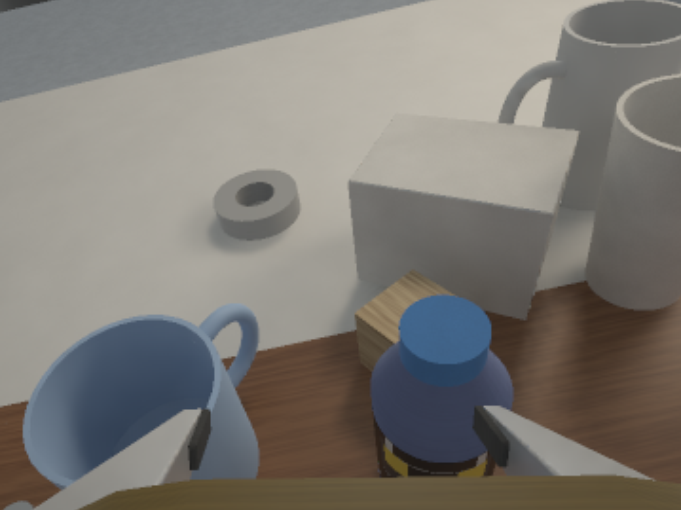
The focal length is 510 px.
Query: What left/right and up/down correction puts the mug located at (604, 76) dead ahead of the jaws?
Result: Move 16.9 cm to the right and 10.9 cm up to align with the mug located at (604, 76).
Query: Report the horizontal and vertical correction that brings the gripper in line with the box located at (461, 207).
Result: You'd go 7.6 cm to the right and 3.7 cm up.
Query: Where is the roll of tape located at (255, 192) left-right relative to the gripper fingers, and how far?
Result: It comes to 4.6 cm to the left.
Query: To aim straight at the roll of tape located at (255, 192), how far up or down in the gripper's frame should the gripper travel?
Result: Jog 3.8 cm up.
